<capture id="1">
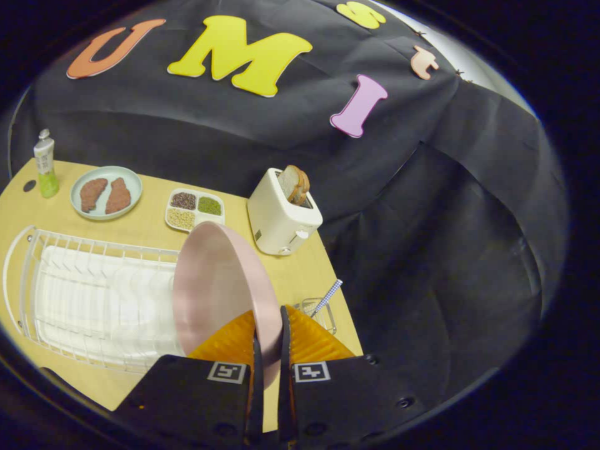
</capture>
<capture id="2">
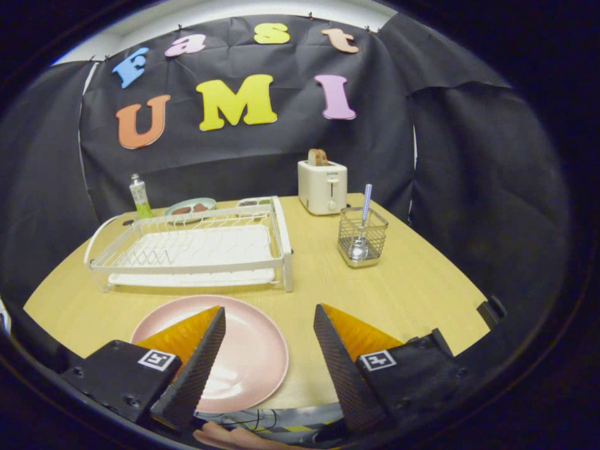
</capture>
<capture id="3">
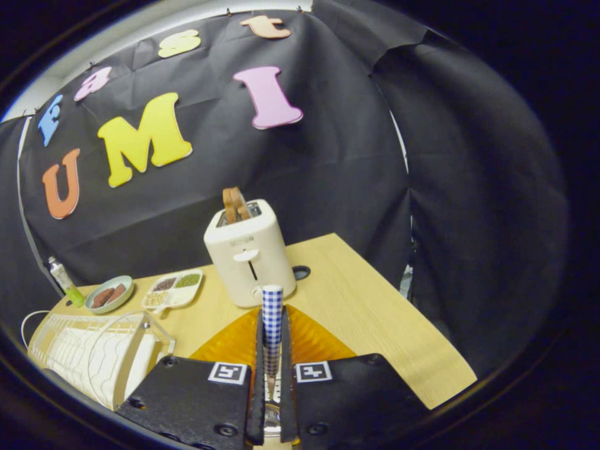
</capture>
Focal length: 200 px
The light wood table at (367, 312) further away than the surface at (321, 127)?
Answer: No.
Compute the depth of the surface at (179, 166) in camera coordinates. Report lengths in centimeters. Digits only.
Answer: 51.7
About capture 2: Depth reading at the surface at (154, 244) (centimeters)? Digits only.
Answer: 42.8
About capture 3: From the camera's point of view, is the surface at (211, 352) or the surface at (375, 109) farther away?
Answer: surface at (375, 109)
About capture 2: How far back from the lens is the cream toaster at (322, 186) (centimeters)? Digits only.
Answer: 59.2
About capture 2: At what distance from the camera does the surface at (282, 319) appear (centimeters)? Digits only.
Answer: 26.7
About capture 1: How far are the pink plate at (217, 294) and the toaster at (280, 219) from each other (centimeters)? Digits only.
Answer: 28.1
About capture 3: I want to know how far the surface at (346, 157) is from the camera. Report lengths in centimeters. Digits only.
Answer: 63.1
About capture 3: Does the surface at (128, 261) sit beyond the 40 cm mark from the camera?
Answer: Yes.
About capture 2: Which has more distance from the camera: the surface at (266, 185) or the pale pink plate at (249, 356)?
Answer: surface at (266, 185)
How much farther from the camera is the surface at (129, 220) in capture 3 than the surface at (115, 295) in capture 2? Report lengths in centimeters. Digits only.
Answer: 24.7
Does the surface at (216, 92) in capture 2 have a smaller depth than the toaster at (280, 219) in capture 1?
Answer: No.
